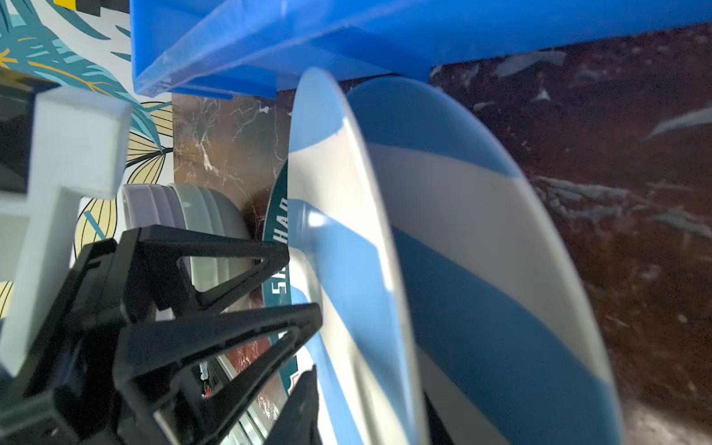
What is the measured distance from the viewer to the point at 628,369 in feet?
0.34

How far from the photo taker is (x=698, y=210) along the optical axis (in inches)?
3.50

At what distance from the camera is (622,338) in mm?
104

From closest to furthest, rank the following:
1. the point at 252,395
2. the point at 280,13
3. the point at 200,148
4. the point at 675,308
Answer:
1. the point at 280,13
2. the point at 675,308
3. the point at 252,395
4. the point at 200,148

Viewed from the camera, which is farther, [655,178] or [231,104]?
[231,104]

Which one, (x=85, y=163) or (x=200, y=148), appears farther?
(x=200, y=148)

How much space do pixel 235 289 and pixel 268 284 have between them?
0.05m

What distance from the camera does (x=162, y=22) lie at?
0.26m

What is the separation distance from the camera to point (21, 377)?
9.7cm

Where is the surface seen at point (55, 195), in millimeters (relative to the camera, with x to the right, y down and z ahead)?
(-96, -8, 95)

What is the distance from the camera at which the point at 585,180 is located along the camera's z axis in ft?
0.35

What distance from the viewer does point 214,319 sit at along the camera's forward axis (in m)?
0.12

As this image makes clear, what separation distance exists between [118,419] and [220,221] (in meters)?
0.19

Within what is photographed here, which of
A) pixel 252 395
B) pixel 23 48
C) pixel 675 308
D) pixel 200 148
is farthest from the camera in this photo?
pixel 23 48

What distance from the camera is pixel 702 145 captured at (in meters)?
0.09

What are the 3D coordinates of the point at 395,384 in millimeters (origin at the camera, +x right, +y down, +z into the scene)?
(8, 32, 65)

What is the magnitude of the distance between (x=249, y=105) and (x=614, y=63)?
301 millimetres

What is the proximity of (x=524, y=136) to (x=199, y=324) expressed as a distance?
5.77 inches

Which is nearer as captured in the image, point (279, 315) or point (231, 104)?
point (279, 315)

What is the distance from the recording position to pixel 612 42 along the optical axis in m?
0.10

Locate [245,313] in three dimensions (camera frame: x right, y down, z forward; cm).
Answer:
(-4.7, 3.6, 13.1)

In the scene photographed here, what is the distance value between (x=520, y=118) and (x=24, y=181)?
6.76 inches

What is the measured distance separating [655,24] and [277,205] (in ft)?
0.68
